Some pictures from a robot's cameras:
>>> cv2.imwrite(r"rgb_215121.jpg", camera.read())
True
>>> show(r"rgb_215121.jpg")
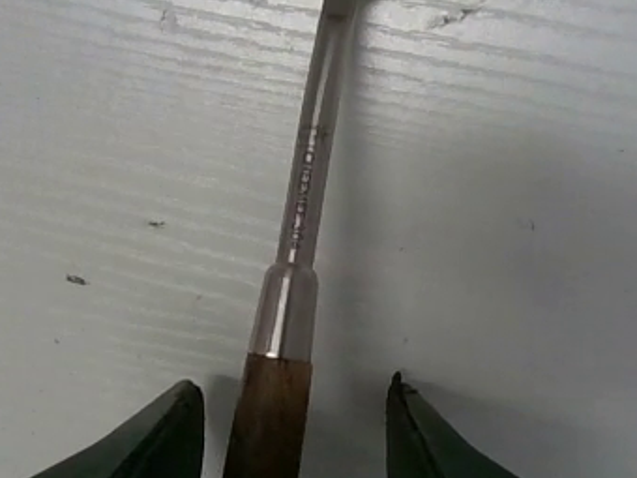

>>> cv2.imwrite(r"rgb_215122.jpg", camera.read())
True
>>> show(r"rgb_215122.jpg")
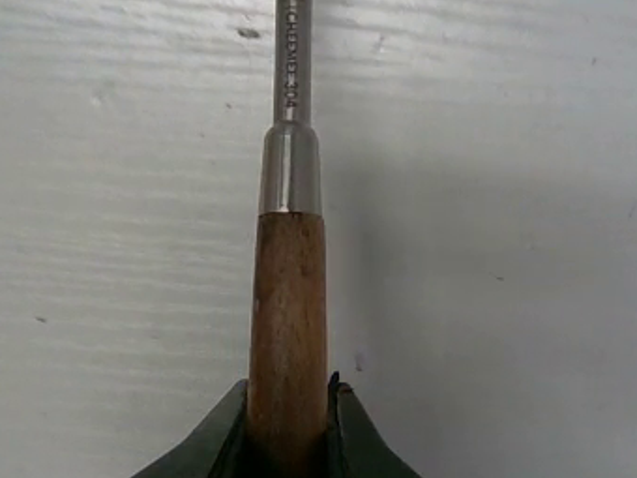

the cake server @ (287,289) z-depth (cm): 11
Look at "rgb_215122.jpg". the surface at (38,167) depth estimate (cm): 16
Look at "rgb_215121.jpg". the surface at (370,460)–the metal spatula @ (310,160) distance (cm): 6
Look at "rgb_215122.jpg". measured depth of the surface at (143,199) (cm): 16
